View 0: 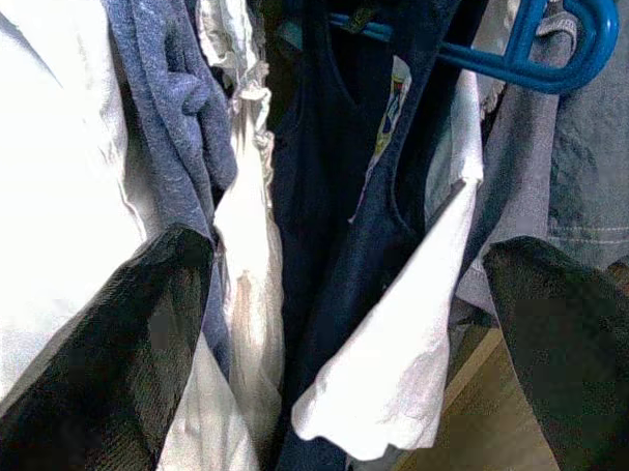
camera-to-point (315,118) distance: 385 millimetres
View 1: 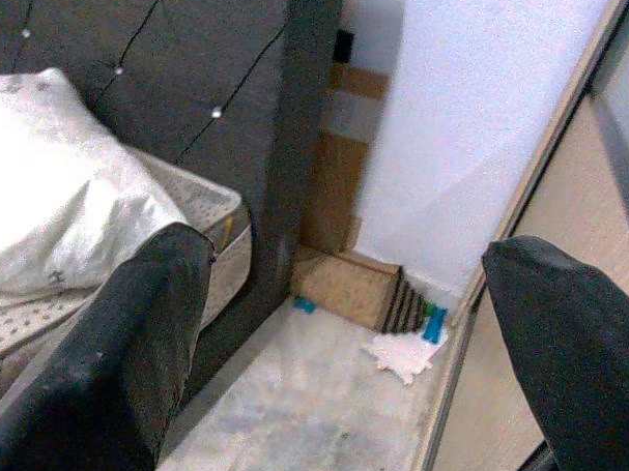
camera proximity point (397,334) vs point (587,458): point (587,458)
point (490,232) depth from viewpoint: 1122 millimetres
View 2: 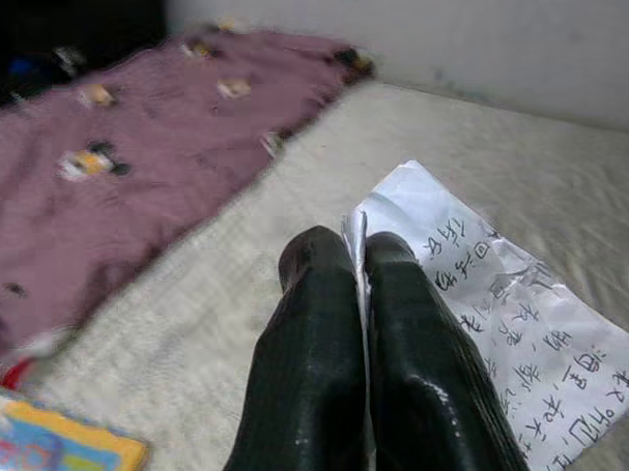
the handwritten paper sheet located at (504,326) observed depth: 117 millimetres
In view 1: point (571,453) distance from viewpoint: 72 millimetres
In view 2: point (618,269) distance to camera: 671 millimetres
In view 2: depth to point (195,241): 654 millimetres
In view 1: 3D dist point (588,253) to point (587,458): 482 millimetres
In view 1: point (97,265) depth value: 575 millimetres
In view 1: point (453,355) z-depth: 1042 millimetres
